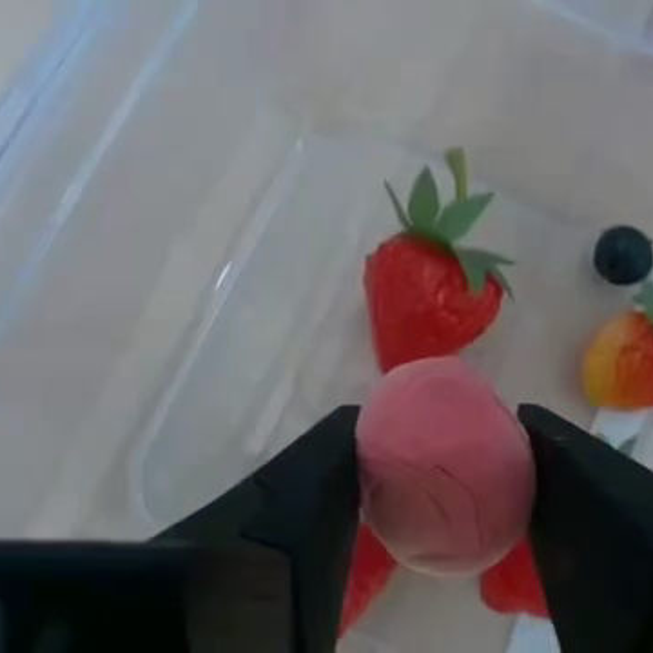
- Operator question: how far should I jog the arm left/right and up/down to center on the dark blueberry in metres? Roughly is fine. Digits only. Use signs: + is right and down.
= 0.06, -0.02
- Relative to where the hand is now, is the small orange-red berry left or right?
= right
